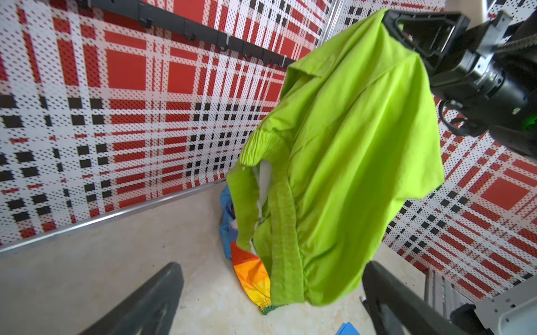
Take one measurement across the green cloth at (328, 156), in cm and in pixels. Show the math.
Actual size ~ 16.3 cm
Edge pixels: (272, 111), (397, 212)
Size in the image = sqrt((397 - 272)**2 + (212 - 111)**2) = 161 px
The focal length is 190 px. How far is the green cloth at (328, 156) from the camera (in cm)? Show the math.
Distance from the camera = focal length * actual size / size in the image = 190 * 16.3 / 161 = 19.2 cm
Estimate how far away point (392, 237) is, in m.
0.762
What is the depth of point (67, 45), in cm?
31.8
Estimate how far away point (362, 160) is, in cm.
19.5
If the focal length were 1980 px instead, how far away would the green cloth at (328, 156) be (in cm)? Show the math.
Distance from the camera = focal length * actual size / size in the image = 1980 * 16.3 / 161 = 200.5 cm
